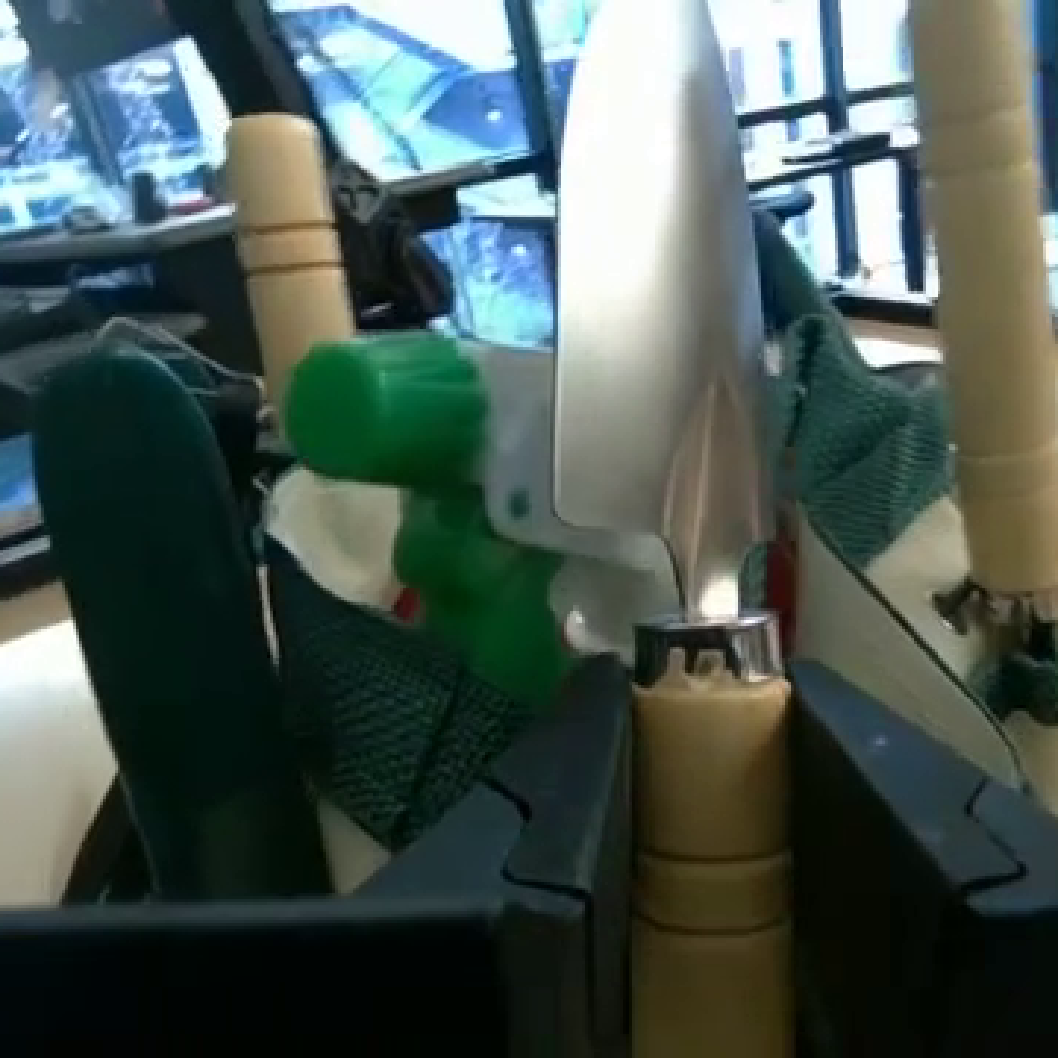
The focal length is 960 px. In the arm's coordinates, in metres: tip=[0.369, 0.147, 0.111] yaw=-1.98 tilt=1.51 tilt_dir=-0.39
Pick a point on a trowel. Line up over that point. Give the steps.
Trowel: pixel (668, 442)
Spot straight below the gripper: (720, 690)
Offset right in the picture ≈ 0.000 m
Offset up in the picture ≈ 0.004 m
Picture right, in the arm's axes = (cos(yaw), sin(yaw)) = (cos(-1.98), sin(-1.98)) = (-0.398, -0.917)
Picture up, in the arm's axes = (-sin(yaw), cos(yaw)) = (0.917, -0.398)
Move = offset right * picture right + offset up * picture up = 0.000 * (-0.398, -0.917) + 0.004 * (0.917, -0.398) = (0.004, -0.002) m
Goal = tip + move = (0.369, 0.147) + (0.004, -0.002) = (0.373, 0.145) m
Distance to move = sqrt(0.004^2 + (-0.002)^2) = 0.004 m
Lined up already (within 0.02 m)? 0.004 < 0.02, so yes
